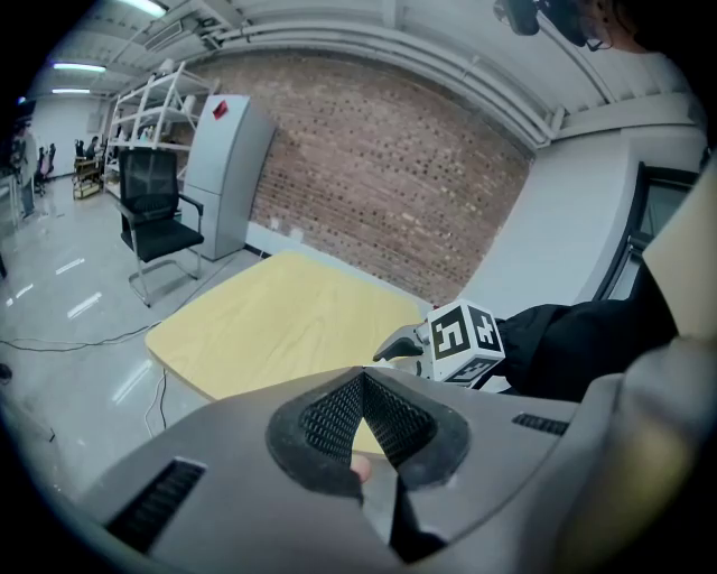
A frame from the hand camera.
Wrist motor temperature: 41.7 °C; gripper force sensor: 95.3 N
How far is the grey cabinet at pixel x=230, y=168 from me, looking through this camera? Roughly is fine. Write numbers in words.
one hundred two centimetres

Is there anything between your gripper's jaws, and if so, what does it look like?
Something like a pinkish fingertip is visible between the jaws, but it isn't clear whether they are gripping anything.

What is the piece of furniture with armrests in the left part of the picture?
A black office chair

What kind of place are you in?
An indoor workspace or lab

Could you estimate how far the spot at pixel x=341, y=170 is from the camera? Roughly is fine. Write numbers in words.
one hundred forty-three centimetres

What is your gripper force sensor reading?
Your gripper force sensor reads 95.3 N.

